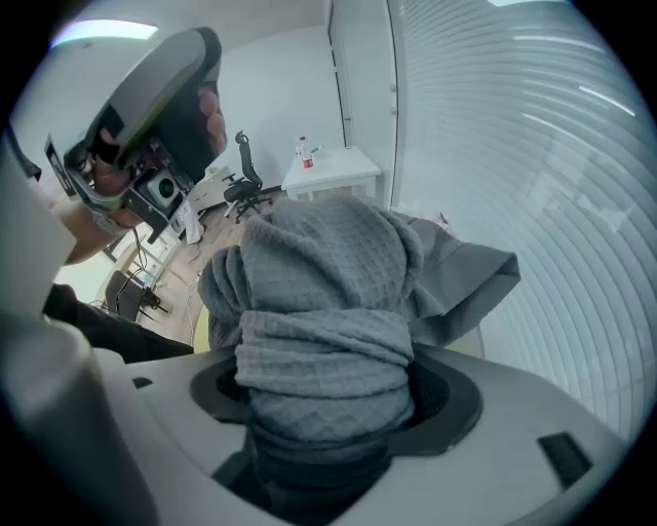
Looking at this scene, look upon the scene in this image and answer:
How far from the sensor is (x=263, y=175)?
7.918 ft

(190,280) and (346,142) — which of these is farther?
(346,142)

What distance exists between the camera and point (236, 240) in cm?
194.1

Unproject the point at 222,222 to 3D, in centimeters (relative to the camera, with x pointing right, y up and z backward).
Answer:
(-188.0, 72.7, -235.6)

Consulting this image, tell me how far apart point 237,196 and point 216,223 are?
2.951 ft

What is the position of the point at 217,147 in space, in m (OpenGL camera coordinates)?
(-0.099, 0.102, -0.100)

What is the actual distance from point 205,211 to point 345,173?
3469 mm

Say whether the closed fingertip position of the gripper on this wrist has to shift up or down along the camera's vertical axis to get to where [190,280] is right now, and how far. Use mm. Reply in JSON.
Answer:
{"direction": "down", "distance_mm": 170}

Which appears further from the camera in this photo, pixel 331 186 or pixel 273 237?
pixel 331 186

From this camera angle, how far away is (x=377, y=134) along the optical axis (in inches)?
28.77

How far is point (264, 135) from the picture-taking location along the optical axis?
1906mm

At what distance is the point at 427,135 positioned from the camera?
0.376 metres

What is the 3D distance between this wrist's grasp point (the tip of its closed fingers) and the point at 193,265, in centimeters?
259.2

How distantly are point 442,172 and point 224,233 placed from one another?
265.4 cm

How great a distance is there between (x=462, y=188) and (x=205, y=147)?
1.696 feet

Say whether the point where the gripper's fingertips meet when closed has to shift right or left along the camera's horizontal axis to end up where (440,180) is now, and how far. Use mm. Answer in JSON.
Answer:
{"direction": "right", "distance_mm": 354}

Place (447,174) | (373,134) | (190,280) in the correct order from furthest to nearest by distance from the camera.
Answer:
1. (190,280)
2. (373,134)
3. (447,174)

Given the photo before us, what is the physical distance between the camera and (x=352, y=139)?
1.345m

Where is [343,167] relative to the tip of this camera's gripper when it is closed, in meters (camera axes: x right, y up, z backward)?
(0.094, 0.676, -0.807)

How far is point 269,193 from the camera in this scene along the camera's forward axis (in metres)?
2.635

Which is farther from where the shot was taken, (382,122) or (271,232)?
(382,122)

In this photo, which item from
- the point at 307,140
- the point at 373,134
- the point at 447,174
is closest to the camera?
the point at 447,174

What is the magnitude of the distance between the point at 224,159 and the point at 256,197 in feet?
3.182

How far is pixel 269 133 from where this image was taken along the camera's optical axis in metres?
1.896

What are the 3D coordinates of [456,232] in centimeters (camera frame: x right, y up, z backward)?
(37.1, 9.2, -37.9)

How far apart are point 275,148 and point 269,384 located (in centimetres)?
292.1

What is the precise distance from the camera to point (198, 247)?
6.773 ft
